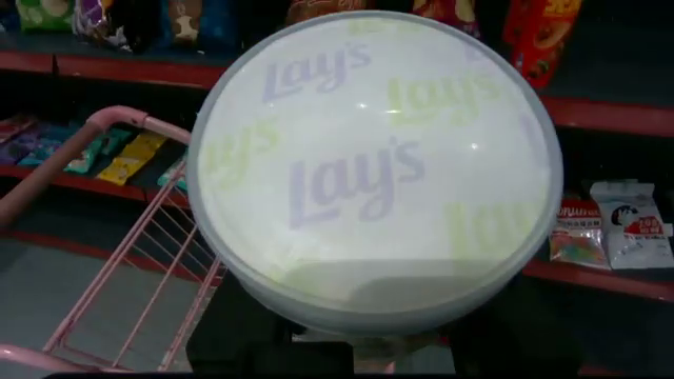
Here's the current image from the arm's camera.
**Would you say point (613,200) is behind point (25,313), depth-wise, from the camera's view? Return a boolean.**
False

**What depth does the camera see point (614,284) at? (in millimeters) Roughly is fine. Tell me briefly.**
About 759 millimetres from the camera.

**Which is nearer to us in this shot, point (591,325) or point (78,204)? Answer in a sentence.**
Point (591,325) is nearer the lens.

